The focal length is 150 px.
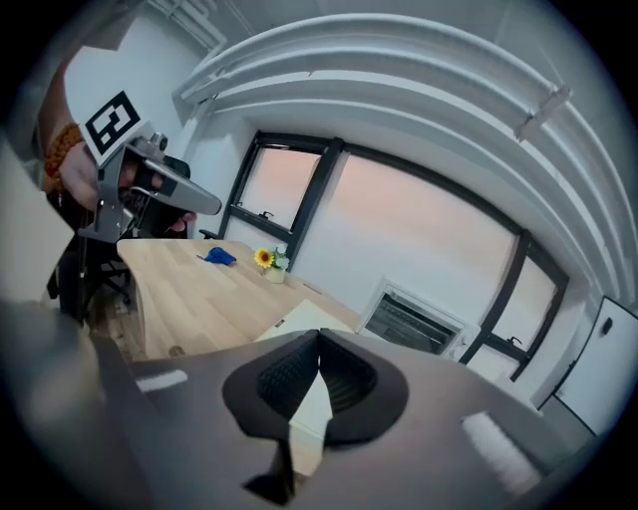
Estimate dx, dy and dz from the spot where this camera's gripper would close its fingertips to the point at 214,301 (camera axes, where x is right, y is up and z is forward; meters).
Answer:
(-0.334, -0.099, 0.316)

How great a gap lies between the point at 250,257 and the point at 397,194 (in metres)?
1.10

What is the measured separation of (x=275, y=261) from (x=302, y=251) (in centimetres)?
58.1

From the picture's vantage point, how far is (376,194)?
1031mm

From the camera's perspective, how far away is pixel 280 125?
1055 mm

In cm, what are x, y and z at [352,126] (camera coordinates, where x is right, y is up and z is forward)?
(21.8, 84.7, 79.3)

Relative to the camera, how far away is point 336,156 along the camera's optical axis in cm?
104.5

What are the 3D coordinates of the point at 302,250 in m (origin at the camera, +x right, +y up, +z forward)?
(-0.139, 0.038, 1.253)

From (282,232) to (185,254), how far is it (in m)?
0.76

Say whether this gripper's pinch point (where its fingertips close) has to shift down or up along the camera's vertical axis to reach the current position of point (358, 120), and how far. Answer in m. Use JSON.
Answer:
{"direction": "up", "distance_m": 0.873}

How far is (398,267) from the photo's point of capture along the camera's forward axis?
1009 mm

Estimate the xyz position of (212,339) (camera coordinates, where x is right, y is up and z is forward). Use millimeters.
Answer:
(-266, -211, 300)

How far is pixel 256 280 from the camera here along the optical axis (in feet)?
2.20

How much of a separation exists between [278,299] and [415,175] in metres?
1.21

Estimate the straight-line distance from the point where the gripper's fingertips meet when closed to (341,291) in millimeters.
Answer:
1094

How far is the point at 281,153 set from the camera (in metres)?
1.25

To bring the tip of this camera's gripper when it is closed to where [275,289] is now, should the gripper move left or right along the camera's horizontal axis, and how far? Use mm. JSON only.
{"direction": "left", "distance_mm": 194}

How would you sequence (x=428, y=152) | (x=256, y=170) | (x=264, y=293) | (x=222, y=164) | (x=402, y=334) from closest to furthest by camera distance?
(x=402, y=334) → (x=264, y=293) → (x=428, y=152) → (x=222, y=164) → (x=256, y=170)

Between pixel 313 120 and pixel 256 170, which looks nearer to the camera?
pixel 313 120

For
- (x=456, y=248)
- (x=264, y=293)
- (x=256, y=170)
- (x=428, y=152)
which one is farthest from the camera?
(x=256, y=170)

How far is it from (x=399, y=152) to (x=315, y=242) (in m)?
0.92

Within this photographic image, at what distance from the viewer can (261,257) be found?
2.252 ft

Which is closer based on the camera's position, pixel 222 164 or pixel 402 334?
pixel 402 334

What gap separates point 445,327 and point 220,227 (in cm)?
192.5

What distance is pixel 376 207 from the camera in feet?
3.40

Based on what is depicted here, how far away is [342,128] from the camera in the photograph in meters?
0.86

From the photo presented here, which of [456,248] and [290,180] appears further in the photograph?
[290,180]
